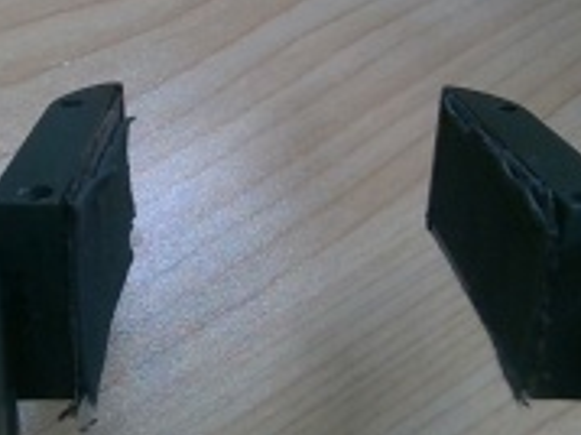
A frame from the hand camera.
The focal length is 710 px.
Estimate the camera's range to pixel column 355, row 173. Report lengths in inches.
Approximately 5.7 in.
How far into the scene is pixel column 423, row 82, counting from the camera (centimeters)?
That's 16.0 cm.
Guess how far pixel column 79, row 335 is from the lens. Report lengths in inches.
3.1 in or so.
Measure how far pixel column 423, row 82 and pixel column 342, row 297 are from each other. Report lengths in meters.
Looks like 0.056 m.
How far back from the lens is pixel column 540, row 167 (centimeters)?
About 8.7 cm from the camera.
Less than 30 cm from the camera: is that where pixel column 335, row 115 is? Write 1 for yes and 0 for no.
1
